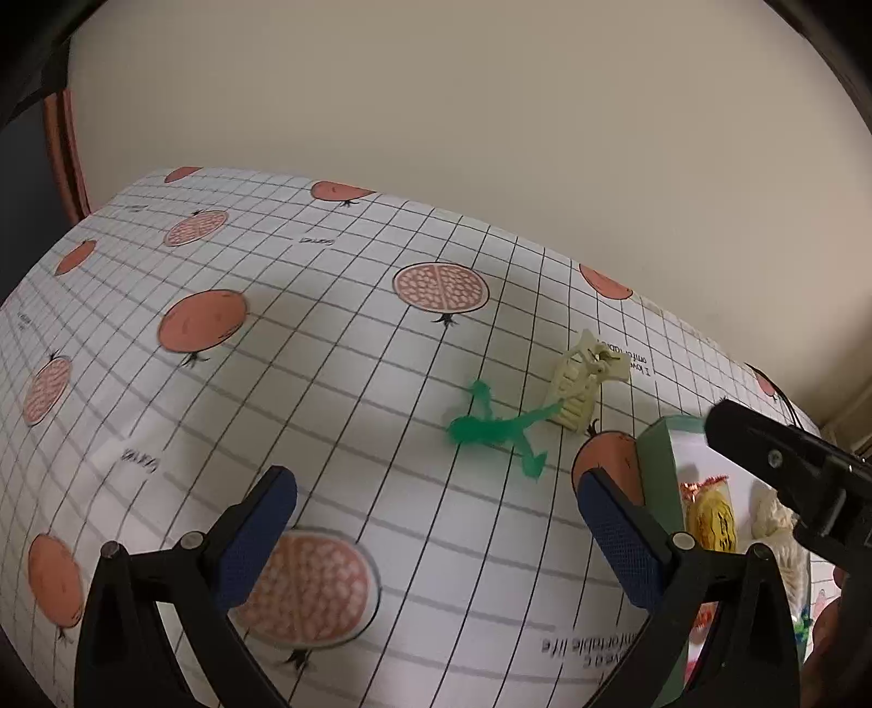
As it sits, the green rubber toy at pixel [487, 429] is 0.017 m tall.
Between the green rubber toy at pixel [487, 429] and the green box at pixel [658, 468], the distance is 0.111 m.
